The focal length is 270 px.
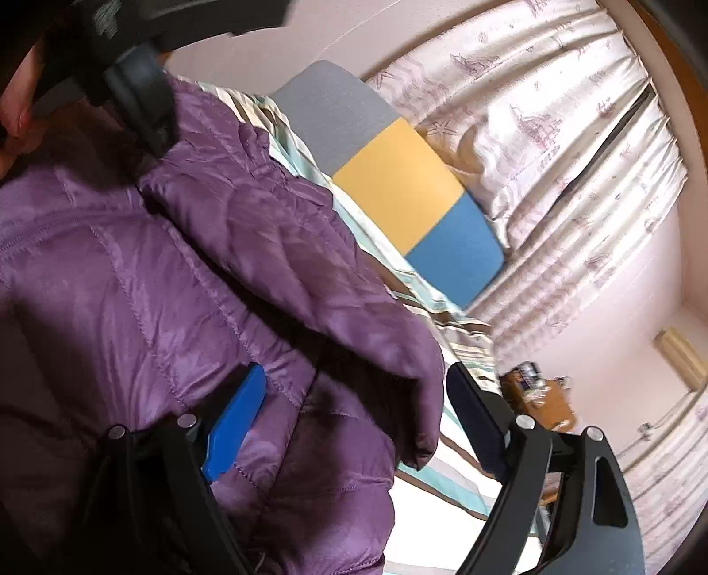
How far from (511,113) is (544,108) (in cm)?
21.1

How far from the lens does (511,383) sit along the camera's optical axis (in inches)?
52.86

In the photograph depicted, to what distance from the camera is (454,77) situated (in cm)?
81.1

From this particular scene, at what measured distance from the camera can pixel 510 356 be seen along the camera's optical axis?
1.27 metres

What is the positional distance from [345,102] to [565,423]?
2.17 m

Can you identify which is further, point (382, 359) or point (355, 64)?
point (355, 64)

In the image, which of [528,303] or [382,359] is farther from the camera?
[528,303]

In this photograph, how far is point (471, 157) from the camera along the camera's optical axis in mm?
903

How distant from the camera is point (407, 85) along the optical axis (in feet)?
2.86

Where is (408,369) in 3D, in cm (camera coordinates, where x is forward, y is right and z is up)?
(11.0, 2.3, -3.0)

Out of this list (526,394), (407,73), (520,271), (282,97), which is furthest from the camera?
(526,394)

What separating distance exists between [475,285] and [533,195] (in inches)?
20.74

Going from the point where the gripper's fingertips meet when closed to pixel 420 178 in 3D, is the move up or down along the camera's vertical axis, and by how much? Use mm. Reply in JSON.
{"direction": "up", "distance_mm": 451}

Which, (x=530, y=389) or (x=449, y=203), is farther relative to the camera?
(x=530, y=389)

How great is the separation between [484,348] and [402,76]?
3.709 ft

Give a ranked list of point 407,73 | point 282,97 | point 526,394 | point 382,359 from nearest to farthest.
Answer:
1. point 382,359
2. point 282,97
3. point 407,73
4. point 526,394

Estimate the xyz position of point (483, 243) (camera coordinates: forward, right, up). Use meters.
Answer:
(0.996, 0.523, 0.215)

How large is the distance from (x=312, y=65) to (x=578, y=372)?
97.60 inches

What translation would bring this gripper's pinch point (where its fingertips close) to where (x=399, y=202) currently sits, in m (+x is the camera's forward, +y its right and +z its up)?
(0.755, 0.158, 0.360)

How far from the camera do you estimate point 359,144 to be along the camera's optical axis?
80.8 centimetres

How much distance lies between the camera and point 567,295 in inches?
43.01

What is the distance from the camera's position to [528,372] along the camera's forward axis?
53.47 inches

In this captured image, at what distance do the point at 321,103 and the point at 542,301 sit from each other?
4.282 feet

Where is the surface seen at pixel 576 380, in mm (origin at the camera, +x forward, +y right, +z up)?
(1540, 1756, -654)

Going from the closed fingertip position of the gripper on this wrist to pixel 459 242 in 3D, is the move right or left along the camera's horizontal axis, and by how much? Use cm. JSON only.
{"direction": "right", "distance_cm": 40.2}

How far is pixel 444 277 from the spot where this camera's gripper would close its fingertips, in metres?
0.95

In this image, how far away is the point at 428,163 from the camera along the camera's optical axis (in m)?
0.88
